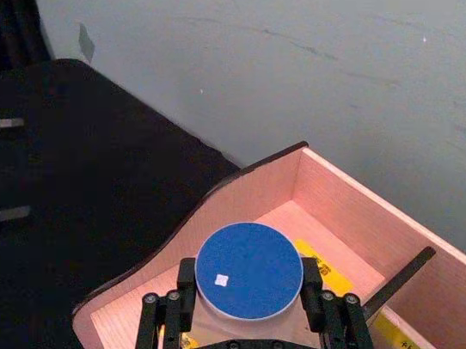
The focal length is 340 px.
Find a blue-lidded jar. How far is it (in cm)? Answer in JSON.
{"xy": [249, 271], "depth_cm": 14.4}
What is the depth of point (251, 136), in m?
0.409
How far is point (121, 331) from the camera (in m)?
0.197
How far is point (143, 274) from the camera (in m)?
0.216
